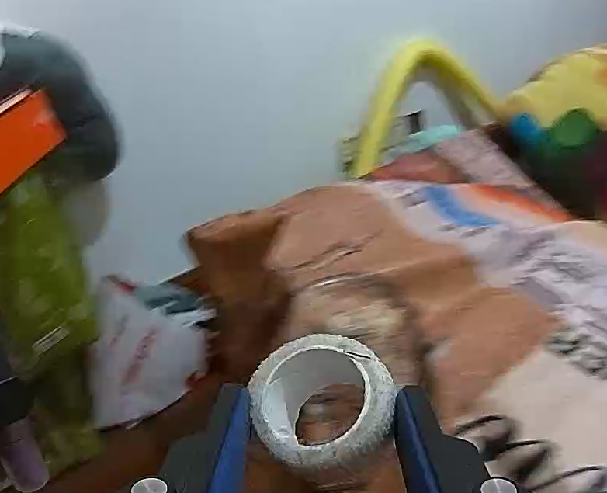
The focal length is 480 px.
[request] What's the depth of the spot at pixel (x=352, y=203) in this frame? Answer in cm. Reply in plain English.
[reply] The distance between the lens and the spot at pixel (x=352, y=203) is 54.7 cm.
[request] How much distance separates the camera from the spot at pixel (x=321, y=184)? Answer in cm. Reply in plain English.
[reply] From the lens, the spot at pixel (x=321, y=184) is about 138.1 cm away.
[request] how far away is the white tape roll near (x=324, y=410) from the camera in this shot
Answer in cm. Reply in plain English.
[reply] From the look of it, the white tape roll near (x=324, y=410) is 39.8 cm from the camera.
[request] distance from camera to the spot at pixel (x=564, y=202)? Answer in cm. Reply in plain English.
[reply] In this image, the depth of the spot at pixel (x=564, y=202) is roughly 70.5 cm.
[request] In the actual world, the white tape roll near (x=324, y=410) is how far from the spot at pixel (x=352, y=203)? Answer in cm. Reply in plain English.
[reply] In the real scene, the white tape roll near (x=324, y=410) and the spot at pixel (x=352, y=203) are separated by 24.6 cm, point to point.
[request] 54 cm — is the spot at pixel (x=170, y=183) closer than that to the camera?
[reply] No.
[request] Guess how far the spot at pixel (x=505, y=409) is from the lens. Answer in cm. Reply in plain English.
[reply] The spot at pixel (x=505, y=409) lies at roughly 33.1 cm from the camera.
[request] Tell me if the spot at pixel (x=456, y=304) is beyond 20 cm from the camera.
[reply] Yes.
